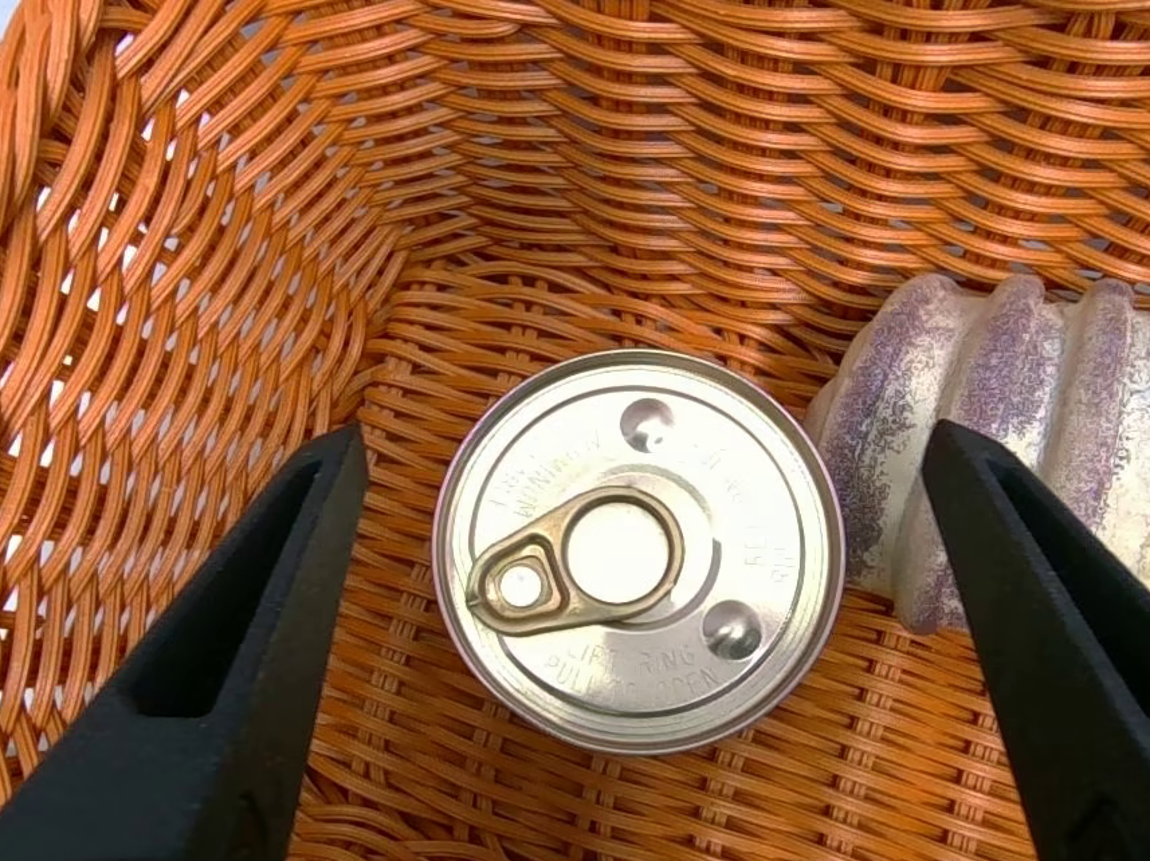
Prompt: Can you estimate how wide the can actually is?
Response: ~6.9cm

